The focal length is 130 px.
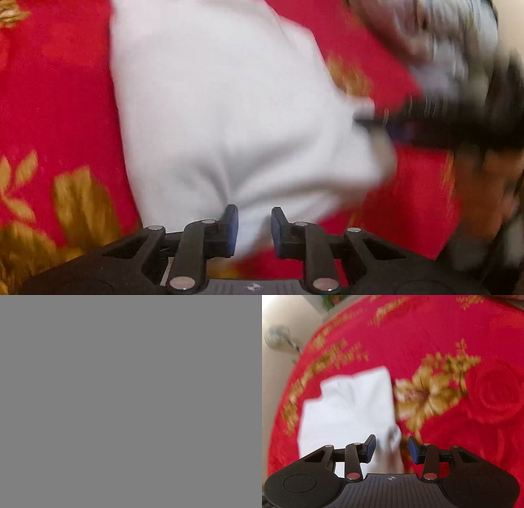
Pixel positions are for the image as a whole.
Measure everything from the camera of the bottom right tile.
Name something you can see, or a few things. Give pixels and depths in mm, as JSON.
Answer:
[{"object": "red blanket", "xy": [446, 334], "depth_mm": 296}]

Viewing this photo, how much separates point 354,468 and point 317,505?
3.2 cm

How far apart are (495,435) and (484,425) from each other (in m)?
0.025

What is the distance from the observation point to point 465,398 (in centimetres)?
19.7

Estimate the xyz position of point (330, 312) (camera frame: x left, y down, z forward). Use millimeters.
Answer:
(956, -1385, 1492)

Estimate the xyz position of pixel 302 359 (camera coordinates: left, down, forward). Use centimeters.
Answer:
(71.0, -34.4, 82.0)

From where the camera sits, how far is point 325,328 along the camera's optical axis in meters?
1.040

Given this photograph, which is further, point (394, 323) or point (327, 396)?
point (394, 323)

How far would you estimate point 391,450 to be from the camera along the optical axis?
0.165 m

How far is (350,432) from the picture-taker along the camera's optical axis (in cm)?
19.4

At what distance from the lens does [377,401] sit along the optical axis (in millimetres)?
207

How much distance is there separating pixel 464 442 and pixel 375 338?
1.357ft

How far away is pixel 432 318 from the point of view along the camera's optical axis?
0.363 metres

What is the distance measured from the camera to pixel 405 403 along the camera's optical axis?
0.790ft

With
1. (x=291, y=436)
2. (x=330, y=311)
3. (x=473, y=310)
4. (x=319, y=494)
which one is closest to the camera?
(x=319, y=494)

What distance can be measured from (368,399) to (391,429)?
0.217 feet

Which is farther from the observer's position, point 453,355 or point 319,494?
point 453,355

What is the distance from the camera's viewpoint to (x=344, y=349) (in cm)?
48.5
